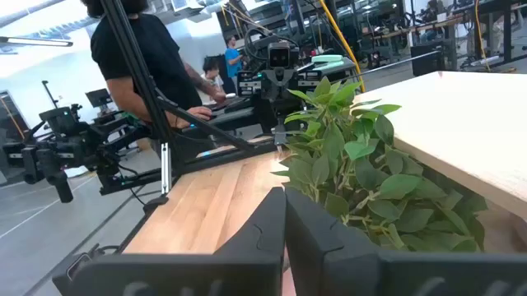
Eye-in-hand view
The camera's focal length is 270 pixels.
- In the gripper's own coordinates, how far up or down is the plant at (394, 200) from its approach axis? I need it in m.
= down by 0.07
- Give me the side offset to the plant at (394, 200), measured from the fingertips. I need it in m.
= right by 0.10
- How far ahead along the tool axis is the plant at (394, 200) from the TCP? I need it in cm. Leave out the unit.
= 10
